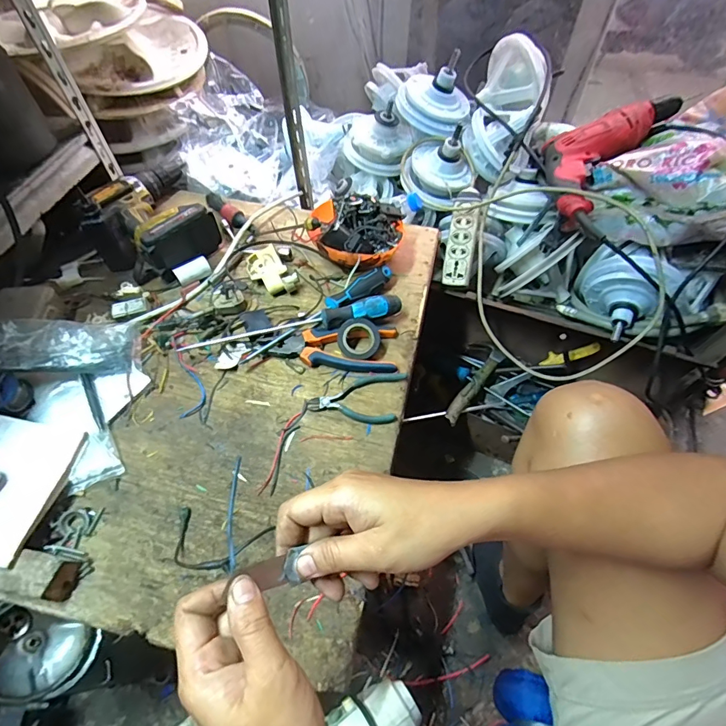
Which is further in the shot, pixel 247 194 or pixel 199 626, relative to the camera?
pixel 247 194

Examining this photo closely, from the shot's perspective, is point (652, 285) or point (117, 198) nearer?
point (652, 285)

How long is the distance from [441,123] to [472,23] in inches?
11.05

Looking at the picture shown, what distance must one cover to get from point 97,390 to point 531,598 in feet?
2.071

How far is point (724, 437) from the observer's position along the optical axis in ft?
2.899

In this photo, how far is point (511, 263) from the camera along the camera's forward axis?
77.3 centimetres

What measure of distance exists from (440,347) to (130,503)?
0.592m

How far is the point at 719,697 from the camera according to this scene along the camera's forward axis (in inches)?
14.21

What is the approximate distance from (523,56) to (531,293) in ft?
1.334

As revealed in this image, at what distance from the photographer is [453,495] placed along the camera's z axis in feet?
0.921

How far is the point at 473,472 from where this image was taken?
0.842 meters

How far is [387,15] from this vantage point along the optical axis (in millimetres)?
1013

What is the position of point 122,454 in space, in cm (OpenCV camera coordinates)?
(-29.2, 11.1, 53.0)

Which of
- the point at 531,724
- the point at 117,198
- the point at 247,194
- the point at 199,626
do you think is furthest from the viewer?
the point at 247,194

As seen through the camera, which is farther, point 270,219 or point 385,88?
point 385,88

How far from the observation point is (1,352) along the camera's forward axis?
0.541 metres

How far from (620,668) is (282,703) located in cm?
32.1

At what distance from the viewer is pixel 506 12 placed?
0.815 metres

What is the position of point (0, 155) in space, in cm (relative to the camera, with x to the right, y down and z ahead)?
(-52.6, -30.1, 63.3)

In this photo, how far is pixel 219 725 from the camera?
22.2 centimetres

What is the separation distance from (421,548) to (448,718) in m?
0.563

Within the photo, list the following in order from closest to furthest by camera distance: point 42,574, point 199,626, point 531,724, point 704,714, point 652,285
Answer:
point 199,626
point 704,714
point 42,574
point 531,724
point 652,285

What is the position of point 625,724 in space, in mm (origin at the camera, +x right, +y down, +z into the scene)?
(225, 310, 374)
